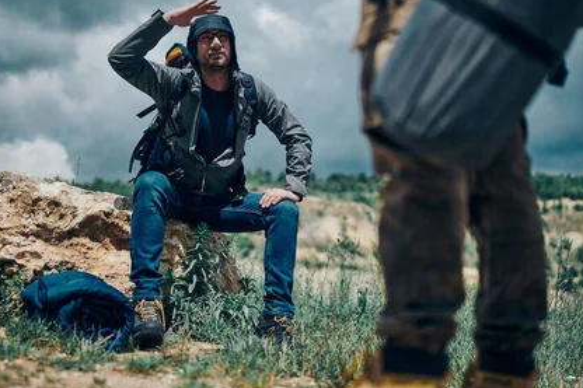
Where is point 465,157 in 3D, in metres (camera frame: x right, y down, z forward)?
(0.47, -0.10, 1.62)

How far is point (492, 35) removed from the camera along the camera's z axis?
158 cm

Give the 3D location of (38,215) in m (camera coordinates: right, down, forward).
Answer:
(-2.00, 0.17, 4.73)

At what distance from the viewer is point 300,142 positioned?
16.7ft

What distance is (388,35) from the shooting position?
1769mm

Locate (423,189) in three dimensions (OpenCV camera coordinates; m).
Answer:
(0.38, -0.01, 1.75)

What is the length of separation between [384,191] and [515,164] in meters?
0.54

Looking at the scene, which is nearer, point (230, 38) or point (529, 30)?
point (529, 30)

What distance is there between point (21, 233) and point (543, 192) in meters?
56.0

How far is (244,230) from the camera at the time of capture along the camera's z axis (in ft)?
15.4

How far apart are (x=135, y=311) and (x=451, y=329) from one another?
263 cm

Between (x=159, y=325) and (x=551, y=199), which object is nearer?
(x=159, y=325)

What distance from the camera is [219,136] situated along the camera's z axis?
471cm

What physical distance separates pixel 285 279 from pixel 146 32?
6.88ft

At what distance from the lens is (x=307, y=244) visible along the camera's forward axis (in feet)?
99.0

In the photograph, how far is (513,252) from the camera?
2.06 meters

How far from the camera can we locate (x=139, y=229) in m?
4.17

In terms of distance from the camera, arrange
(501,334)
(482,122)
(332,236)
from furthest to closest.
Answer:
(332,236), (501,334), (482,122)

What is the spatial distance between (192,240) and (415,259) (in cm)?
326

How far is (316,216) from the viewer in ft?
113

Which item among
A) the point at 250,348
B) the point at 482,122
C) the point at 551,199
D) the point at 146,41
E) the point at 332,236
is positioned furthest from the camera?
the point at 551,199

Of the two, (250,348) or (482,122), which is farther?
(250,348)

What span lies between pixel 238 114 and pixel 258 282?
2339mm
